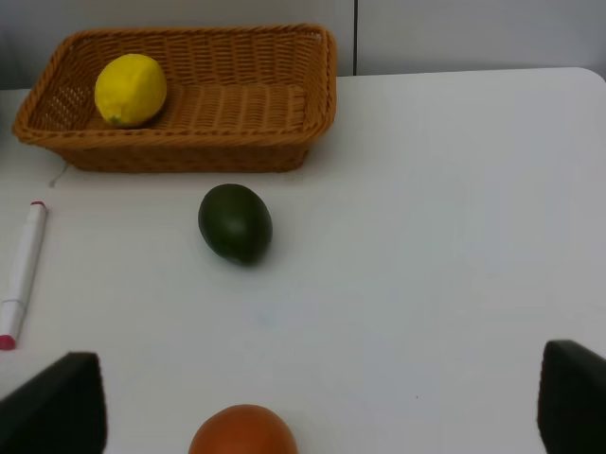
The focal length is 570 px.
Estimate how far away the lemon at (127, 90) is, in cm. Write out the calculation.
Physical size: about 7.7 cm
Opposite edges: (94, 90), (166, 90)
Size in the image = 166 - 94 = 72 px
Depth = focal length * physical size / size in the image = 570 * 7.7 / 72 = 61.0 cm
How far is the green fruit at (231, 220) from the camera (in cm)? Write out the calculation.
Physical size: about 6.7 cm
Opposite edges: (201, 202), (269, 243)
Size in the image = sqrt((269 - 201)^2 + (243 - 202)^2) = 79 px
Depth = focal length * physical size / size in the image = 570 * 6.7 / 79 = 48.3 cm
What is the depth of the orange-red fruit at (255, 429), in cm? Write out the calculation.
Physical size: about 5.6 cm
Opposite edges: (198, 429), (290, 429)
Size in the image = 290 - 198 = 92 px
Depth = focal length * physical size / size in the image = 570 * 5.6 / 92 = 34.7 cm
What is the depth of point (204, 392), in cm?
41.8
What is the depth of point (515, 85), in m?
0.674
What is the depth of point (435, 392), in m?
0.409
